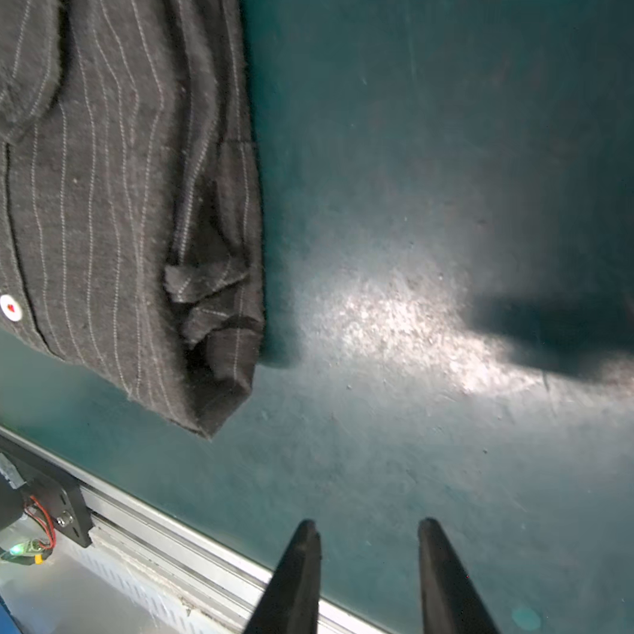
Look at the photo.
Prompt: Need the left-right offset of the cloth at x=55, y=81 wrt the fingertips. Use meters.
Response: 0.093 to the left

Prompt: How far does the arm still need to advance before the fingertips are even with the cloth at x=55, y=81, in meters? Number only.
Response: 0.083

